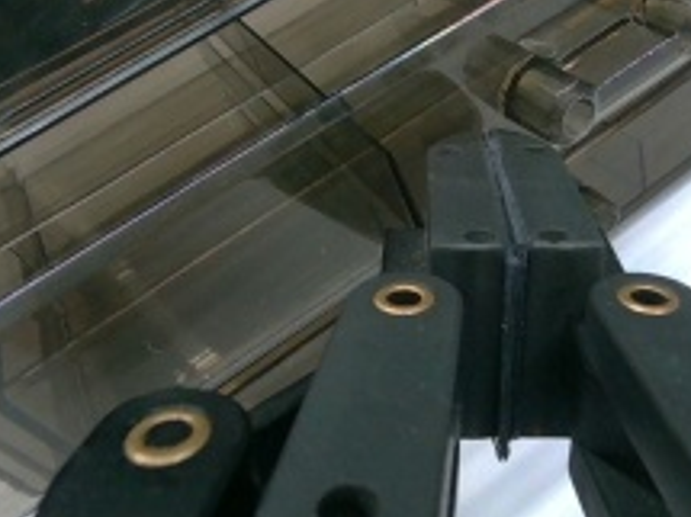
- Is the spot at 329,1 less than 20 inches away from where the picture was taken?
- yes
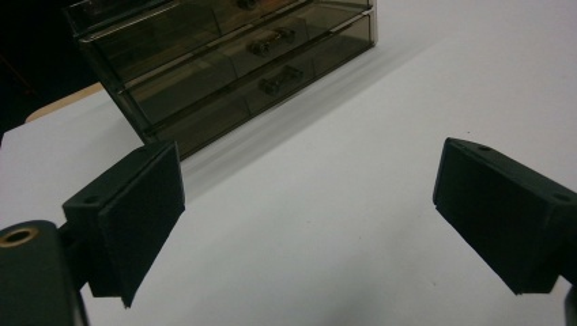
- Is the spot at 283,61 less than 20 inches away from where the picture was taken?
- yes
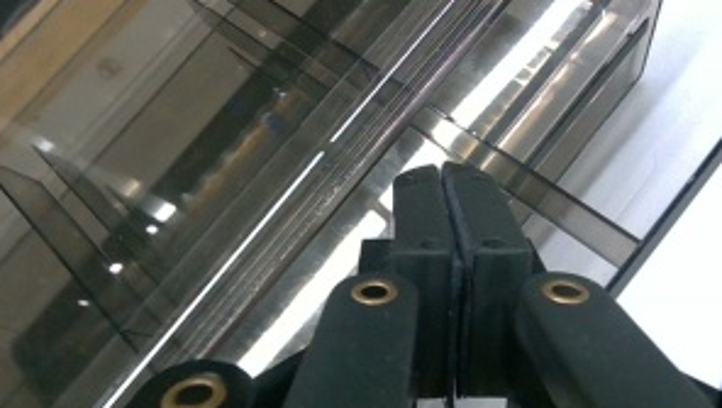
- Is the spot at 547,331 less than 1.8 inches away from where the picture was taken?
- no
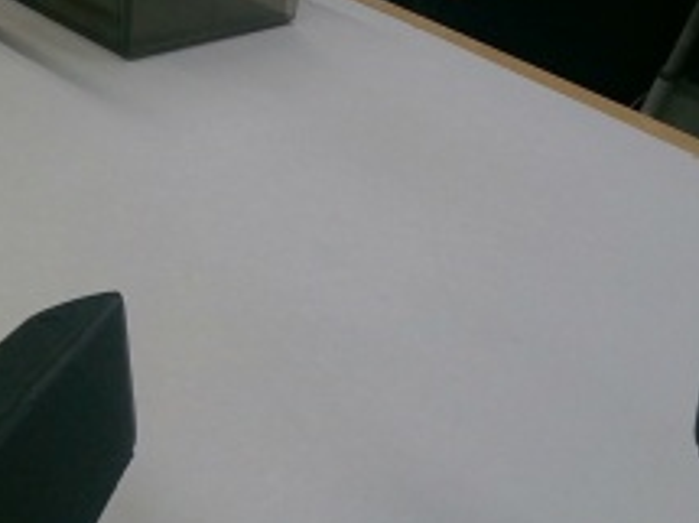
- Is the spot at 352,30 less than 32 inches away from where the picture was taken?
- yes
